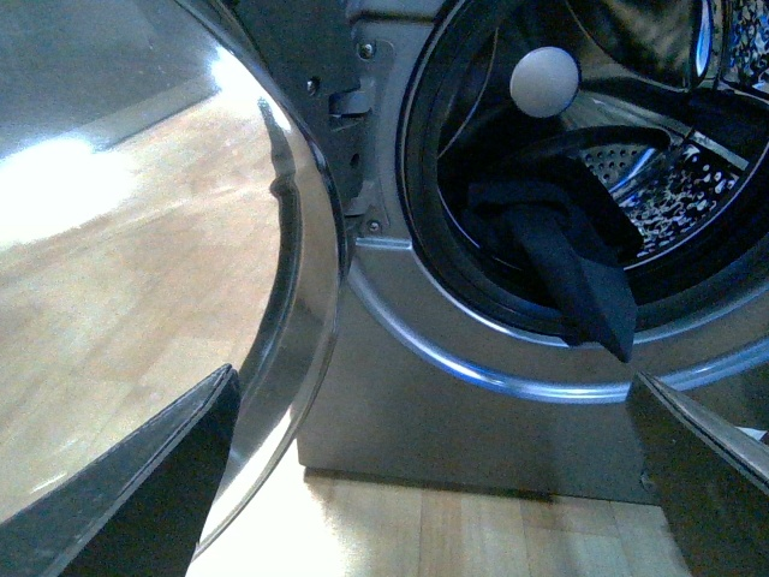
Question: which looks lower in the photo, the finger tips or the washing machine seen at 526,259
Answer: The finger tips

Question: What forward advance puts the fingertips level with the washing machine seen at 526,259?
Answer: Roughly 38.4 cm

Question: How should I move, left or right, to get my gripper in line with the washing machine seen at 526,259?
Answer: Right

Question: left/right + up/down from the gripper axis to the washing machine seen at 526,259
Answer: 14.4 cm right, 15.2 cm down

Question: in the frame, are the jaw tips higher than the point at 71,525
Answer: Yes

